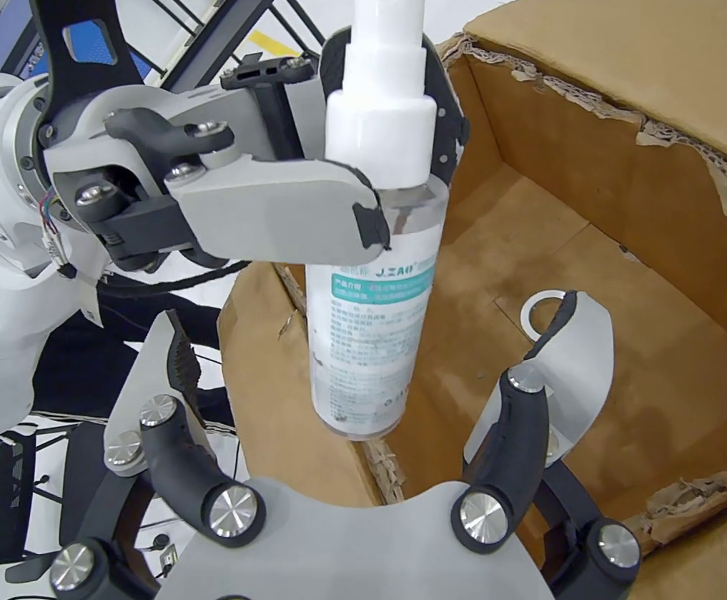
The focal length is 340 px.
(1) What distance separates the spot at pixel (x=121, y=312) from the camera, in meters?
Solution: 0.748 meters.
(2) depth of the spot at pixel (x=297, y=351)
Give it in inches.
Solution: I'd say 9.6 inches.
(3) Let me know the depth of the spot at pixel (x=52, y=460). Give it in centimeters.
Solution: It's 194.1 centimeters away.
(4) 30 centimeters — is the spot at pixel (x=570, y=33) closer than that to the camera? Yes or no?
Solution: yes
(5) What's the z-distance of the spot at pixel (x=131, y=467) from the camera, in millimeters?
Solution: It's roughly 78 millimeters from the lens.
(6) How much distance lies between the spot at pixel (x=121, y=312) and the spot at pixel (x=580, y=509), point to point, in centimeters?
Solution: Best guess: 88.7 centimeters.
